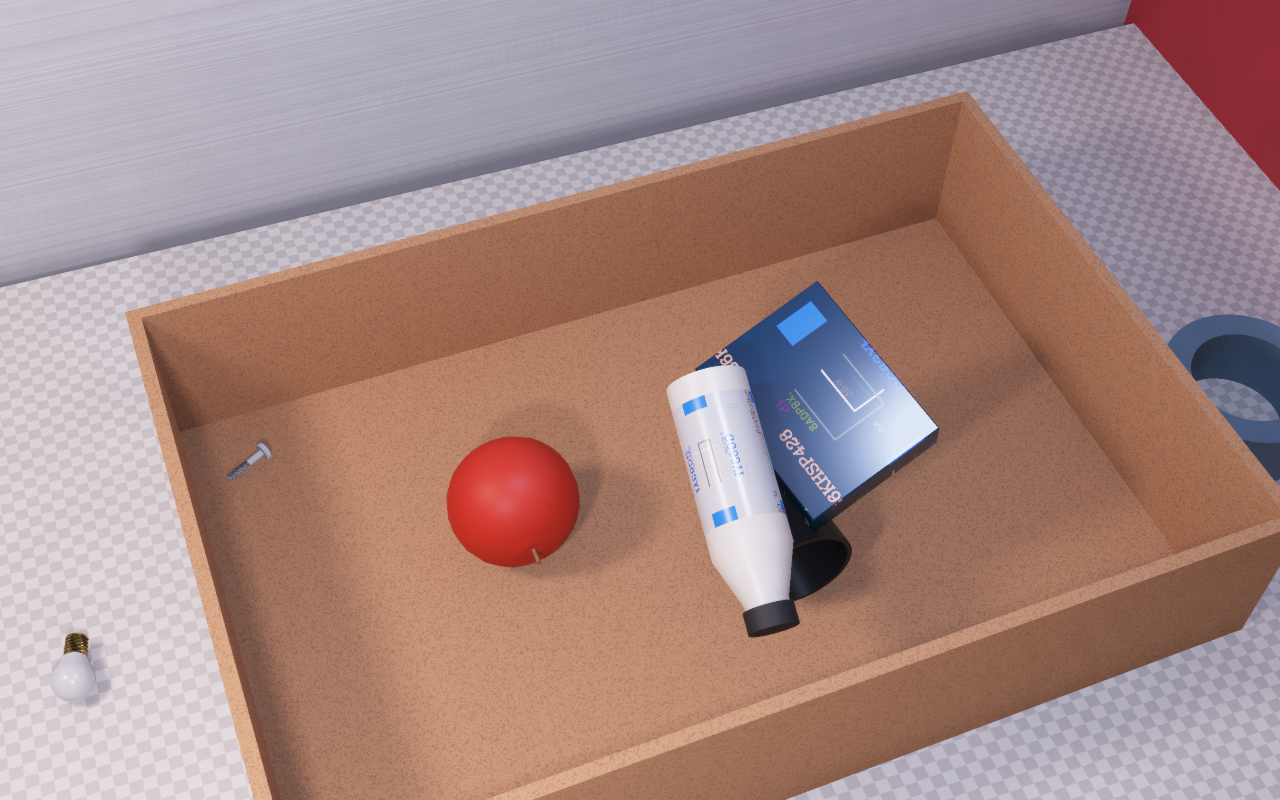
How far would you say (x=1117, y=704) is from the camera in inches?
38.48

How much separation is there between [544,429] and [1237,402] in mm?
488

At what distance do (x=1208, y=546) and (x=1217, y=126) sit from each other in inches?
20.80

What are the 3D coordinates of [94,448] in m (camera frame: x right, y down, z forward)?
(-0.370, 0.033, 1.084)

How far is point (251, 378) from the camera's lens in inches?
42.43

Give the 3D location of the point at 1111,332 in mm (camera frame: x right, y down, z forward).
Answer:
(307, -44, 1042)

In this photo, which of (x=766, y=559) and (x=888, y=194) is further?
(x=888, y=194)

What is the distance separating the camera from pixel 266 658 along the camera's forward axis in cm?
98.3

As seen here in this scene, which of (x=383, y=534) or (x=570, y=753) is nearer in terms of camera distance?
(x=570, y=753)

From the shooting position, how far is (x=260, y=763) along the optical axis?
0.813 meters

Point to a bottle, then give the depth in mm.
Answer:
[736, 493], 899 mm

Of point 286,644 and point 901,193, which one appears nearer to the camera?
point 286,644

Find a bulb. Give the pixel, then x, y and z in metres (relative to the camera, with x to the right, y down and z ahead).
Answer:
(73,670), at (-0.337, 0.161, 0.951)

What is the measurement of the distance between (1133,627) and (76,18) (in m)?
0.769

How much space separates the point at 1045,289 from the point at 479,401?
0.399 meters

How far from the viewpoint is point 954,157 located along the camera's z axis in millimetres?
1177

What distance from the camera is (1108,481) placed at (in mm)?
1079

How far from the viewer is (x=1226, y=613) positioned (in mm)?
981

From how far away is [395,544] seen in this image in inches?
40.82
